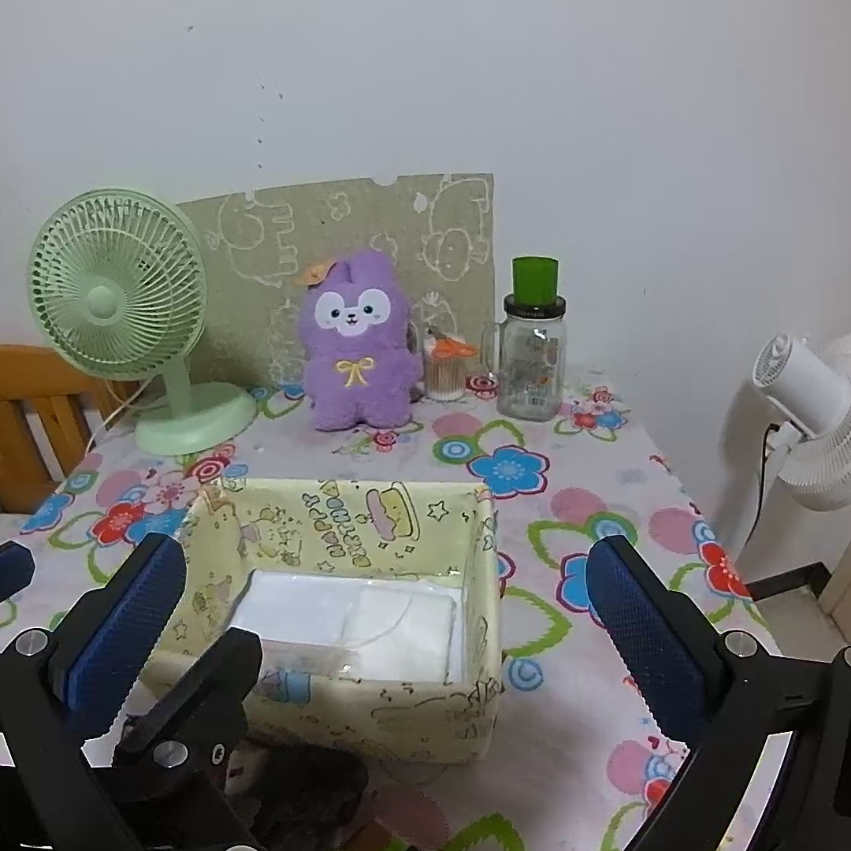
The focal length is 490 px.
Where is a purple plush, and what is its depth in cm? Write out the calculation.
Pixel: (364, 370)
Edges: (305, 346), (406, 335)
Span in pixels = √((406 - 305)² + (346 - 335)²) = 102 px
Actual span ≈ 12.2 cm
Distance from the camera = focal length × actual span / span in pixels = 490 × 12.2 / 102 = 58.6 cm
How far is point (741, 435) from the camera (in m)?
0.714
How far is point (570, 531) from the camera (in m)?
0.387
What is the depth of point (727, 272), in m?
0.592
